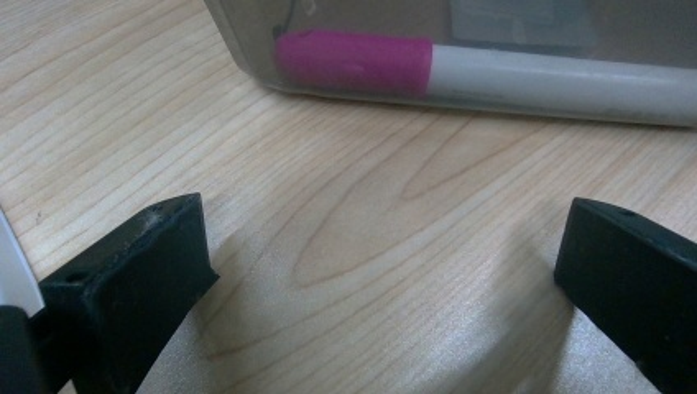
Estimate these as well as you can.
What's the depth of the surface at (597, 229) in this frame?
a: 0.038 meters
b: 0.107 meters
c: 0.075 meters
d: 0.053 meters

c: 0.075 meters

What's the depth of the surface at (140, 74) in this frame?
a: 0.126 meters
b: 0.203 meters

a: 0.126 meters

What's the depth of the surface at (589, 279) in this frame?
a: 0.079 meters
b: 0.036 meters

a: 0.079 meters

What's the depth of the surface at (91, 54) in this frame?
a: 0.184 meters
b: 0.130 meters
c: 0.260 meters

b: 0.130 meters

